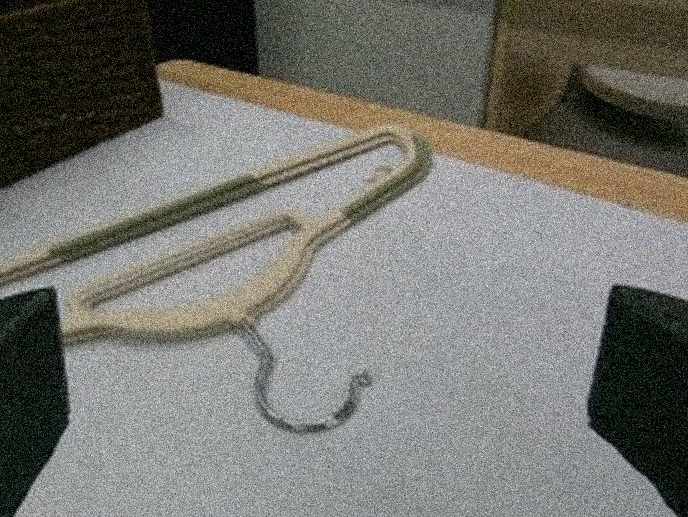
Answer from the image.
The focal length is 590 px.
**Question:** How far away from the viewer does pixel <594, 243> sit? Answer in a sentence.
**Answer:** Pixel <594, 243> sits about 36.6 centimetres away.

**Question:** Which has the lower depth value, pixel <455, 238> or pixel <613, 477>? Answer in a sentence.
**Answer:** It's pixel <613, 477>.

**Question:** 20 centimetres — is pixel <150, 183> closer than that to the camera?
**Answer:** No

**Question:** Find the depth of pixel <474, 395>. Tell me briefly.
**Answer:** 27.6 centimetres.

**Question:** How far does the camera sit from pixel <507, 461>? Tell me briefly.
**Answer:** Roughly 24.9 centimetres.

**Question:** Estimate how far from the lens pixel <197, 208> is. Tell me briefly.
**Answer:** Looks like 39.8 centimetres.

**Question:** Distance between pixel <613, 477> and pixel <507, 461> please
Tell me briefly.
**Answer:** Around 4.0 centimetres.

